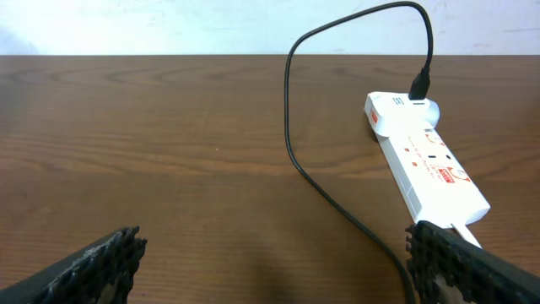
Measured left/right from the fingertips, the charger at 445,201 sits 152 millimetres to the right.
The charger at 445,201 sits 234 millimetres from the camera.
